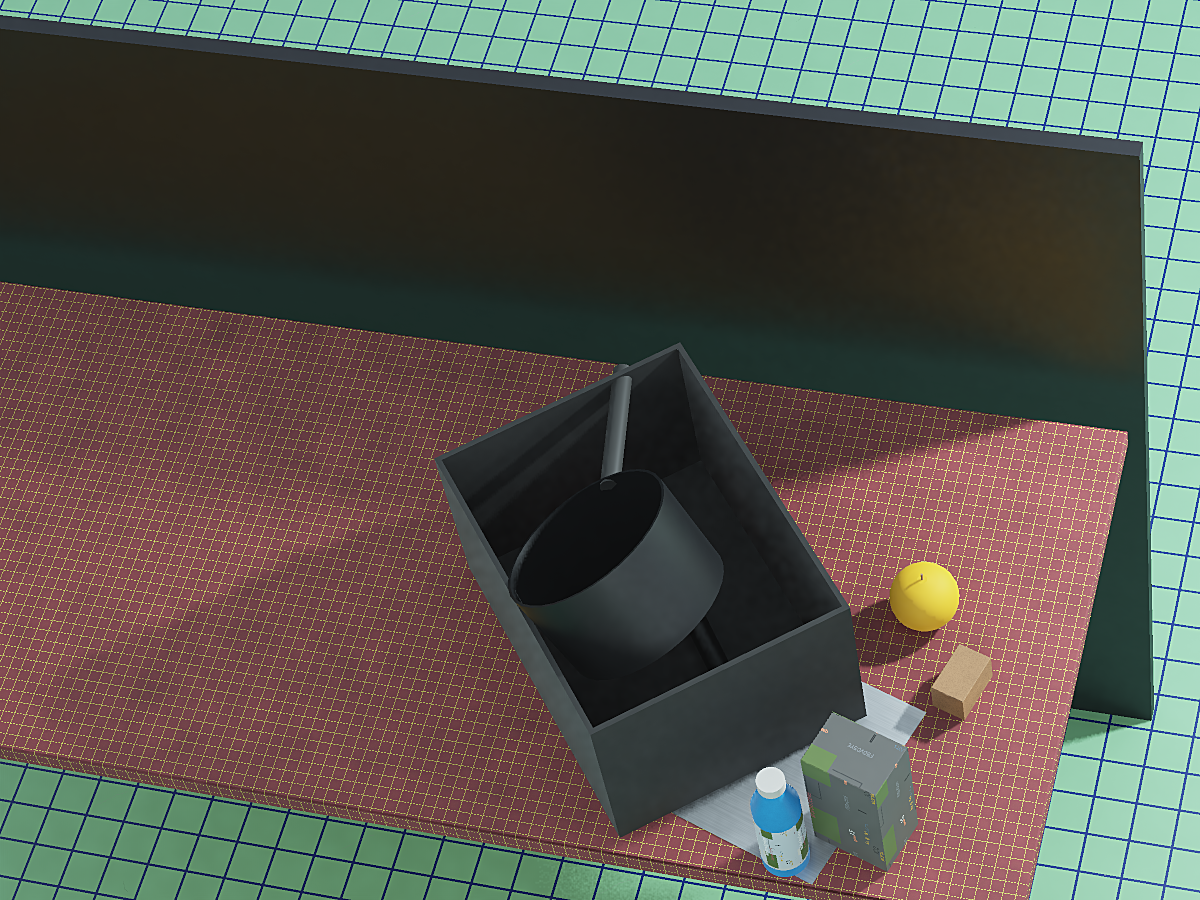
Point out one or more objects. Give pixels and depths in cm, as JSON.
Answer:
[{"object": "box", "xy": [860, 791], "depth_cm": 344.9}]

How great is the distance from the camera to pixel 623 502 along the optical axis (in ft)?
11.928

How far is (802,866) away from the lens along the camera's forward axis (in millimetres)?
3580

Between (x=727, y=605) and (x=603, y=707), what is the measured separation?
0.605 feet

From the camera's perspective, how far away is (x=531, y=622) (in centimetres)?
354.9

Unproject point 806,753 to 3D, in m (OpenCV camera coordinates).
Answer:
(0.211, 0.311, 3.477)

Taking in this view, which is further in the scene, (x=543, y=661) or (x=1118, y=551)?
(x=1118, y=551)

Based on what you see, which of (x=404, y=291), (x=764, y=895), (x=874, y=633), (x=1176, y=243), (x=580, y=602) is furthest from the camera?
(x=1176, y=243)

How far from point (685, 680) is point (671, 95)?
25.22 inches

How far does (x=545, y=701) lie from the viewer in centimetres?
373.4

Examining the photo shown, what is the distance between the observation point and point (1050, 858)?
4.378 metres

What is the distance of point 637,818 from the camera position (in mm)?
3626

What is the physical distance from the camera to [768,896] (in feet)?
14.452

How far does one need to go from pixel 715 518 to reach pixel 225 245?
72.0 cm

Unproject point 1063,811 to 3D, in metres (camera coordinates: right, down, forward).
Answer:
(0.603, 0.470, 4.414)

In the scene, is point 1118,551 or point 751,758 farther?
point 1118,551

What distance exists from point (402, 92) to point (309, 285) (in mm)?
440

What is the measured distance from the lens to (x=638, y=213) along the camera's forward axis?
3.842m
